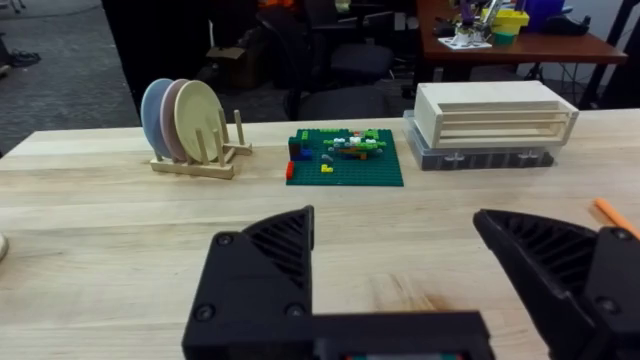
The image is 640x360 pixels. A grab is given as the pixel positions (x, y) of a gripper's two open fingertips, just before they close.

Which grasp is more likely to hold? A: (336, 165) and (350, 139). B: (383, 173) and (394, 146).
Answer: A

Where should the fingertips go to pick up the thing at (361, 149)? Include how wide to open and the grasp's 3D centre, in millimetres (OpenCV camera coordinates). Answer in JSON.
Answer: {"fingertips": [[326, 150], [383, 157]], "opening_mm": 90, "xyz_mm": [58, -46, 561]}

